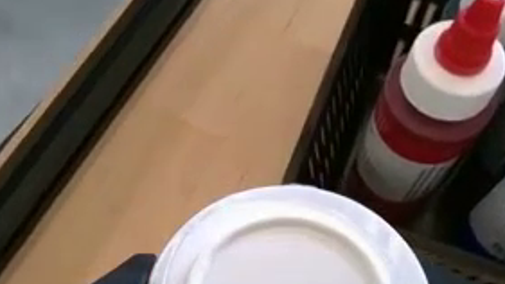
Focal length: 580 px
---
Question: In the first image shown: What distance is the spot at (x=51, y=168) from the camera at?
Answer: 0.249 meters.

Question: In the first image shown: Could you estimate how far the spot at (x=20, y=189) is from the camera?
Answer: 0.243 meters.

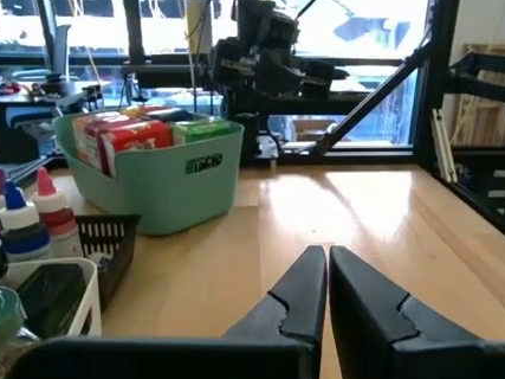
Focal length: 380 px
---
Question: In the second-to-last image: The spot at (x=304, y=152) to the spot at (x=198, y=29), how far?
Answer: 0.118 meters.

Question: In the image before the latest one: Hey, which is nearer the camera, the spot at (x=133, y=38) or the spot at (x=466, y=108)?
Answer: The spot at (x=466, y=108).

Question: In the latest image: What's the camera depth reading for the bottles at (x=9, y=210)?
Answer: 0.349 meters.

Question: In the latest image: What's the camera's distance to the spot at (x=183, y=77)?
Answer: 1.131 meters.

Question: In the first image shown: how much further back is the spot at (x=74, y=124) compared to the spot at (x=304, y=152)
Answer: 0.052 meters.

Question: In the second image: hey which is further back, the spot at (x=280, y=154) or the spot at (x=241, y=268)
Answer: The spot at (x=280, y=154).

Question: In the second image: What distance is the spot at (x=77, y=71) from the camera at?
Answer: 2.729 meters.

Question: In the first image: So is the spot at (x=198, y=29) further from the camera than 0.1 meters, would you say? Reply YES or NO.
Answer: YES.

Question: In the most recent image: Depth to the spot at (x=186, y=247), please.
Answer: 0.468 meters.

